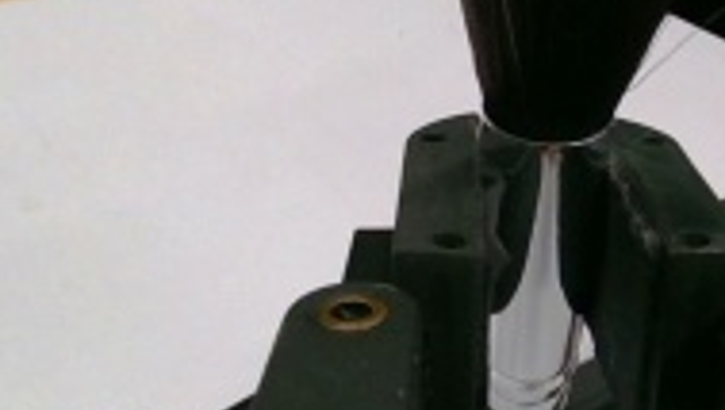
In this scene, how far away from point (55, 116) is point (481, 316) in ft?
0.932

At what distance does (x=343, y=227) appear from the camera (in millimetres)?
303

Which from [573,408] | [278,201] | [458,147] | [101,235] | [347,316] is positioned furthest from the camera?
[278,201]

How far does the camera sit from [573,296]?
101 mm

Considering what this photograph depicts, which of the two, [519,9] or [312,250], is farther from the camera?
[312,250]

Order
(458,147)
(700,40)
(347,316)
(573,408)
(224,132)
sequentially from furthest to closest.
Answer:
(700,40), (224,132), (573,408), (458,147), (347,316)

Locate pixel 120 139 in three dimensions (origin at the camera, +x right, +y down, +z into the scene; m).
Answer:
(-0.088, -0.025, 0.326)

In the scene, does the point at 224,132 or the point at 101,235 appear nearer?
the point at 101,235

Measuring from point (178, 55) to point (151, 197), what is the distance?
106 millimetres

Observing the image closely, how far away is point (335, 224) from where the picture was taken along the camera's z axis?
0.304 m

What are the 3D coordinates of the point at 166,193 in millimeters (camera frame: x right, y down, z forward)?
(-67, -4, 305)

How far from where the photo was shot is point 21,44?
0.371m

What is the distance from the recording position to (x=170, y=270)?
0.273 metres

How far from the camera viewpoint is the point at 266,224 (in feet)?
0.979

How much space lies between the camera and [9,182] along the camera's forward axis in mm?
298

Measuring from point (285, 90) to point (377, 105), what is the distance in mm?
41

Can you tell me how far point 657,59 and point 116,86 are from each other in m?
0.302

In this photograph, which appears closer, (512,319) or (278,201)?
(512,319)

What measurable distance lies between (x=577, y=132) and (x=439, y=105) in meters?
0.298

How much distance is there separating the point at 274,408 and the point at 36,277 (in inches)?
8.58

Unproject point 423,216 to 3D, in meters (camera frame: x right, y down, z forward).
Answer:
(0.007, 0.001, 0.086)

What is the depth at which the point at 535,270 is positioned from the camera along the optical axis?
0.325ft

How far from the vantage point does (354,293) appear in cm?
7.8
